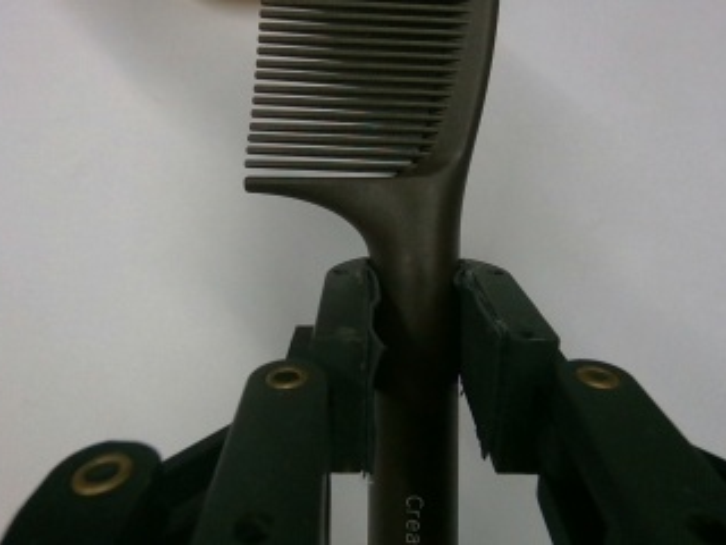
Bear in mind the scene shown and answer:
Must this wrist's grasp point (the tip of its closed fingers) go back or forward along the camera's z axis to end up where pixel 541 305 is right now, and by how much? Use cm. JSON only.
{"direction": "forward", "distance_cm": 5.5}

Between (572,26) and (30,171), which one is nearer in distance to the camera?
(30,171)

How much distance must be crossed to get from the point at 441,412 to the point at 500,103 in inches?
5.72

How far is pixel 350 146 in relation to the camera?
9.5 cm

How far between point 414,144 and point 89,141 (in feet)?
0.461

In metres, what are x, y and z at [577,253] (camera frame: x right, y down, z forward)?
(0.077, -0.007, 0.175)

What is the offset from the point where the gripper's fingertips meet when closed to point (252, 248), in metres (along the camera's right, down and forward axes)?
(-0.049, -0.017, 0.057)

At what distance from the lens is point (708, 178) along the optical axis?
18.8 cm

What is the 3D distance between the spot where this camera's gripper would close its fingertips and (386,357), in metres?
0.021

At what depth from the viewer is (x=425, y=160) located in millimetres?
93

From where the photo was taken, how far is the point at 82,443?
0.478ft

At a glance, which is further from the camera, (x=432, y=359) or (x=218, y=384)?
(x=218, y=384)

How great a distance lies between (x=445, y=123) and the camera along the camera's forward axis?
93 mm

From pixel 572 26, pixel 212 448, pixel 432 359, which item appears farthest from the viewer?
pixel 572 26

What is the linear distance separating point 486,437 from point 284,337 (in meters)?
0.092

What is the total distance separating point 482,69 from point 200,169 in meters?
0.117

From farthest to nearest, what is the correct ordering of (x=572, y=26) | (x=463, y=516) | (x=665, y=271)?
(x=572, y=26)
(x=665, y=271)
(x=463, y=516)

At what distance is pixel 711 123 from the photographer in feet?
0.647

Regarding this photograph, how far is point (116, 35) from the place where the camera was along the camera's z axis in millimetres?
196

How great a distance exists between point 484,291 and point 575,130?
0.446 feet

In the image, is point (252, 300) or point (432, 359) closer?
point (432, 359)

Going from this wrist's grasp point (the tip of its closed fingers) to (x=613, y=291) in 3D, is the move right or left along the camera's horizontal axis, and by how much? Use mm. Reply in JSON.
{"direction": "right", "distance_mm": 77}

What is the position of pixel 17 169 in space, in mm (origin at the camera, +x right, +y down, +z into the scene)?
(-122, -36, 174)

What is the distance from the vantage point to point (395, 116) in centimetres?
9.4

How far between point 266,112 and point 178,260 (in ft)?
0.283

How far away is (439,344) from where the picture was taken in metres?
0.093

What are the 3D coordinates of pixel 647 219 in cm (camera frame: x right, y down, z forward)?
(10.6, -2.0, 18.1)
